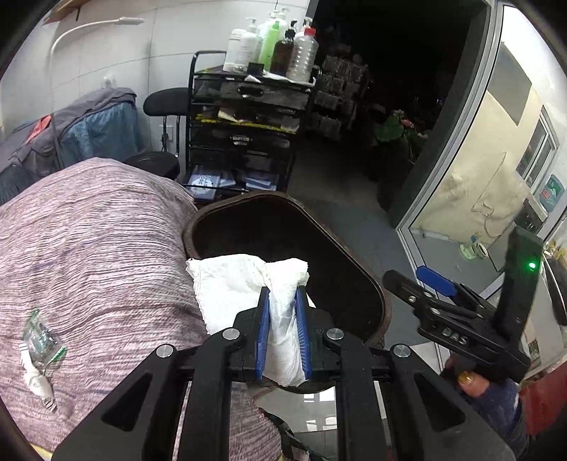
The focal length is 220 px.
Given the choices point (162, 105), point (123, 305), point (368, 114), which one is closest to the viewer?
point (123, 305)

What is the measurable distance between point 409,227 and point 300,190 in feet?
2.92

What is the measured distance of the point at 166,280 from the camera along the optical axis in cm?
17.8

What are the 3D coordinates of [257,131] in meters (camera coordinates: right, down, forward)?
(-0.080, -0.309, 0.575)

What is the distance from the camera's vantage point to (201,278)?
0.14 meters

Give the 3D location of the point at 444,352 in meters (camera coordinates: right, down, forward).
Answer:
(0.900, 0.647, 0.855)

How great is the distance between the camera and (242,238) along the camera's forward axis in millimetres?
410

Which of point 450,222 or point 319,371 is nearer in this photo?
point 319,371

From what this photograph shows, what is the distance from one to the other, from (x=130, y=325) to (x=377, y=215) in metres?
1.76

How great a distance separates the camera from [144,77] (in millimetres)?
718

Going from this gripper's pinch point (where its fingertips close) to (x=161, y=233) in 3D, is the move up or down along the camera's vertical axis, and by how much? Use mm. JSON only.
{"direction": "up", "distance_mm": 40}

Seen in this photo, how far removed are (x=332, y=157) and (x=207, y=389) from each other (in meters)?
2.48

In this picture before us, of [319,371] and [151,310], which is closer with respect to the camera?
[319,371]

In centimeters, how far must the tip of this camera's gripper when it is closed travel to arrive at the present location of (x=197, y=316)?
10.8

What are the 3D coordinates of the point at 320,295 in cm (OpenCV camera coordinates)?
(6.9, 11.0, 40.4)

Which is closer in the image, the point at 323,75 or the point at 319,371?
the point at 319,371

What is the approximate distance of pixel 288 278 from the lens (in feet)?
0.46

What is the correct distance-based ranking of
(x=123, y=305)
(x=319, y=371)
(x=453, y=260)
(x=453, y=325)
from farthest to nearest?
(x=453, y=260)
(x=123, y=305)
(x=453, y=325)
(x=319, y=371)

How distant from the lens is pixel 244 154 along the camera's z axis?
24.91 inches

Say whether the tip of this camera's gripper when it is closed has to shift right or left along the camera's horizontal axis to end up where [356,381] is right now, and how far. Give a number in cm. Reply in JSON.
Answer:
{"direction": "right", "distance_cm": 2.2}

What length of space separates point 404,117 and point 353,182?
0.94 meters

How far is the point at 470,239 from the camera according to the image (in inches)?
59.73

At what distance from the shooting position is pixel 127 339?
12.3 centimetres

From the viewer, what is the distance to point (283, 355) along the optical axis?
114mm

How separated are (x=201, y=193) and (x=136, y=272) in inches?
19.94

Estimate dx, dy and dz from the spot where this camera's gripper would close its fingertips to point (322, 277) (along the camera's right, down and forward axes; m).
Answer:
(0.069, 0.036, 0.255)

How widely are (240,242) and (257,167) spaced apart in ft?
1.15
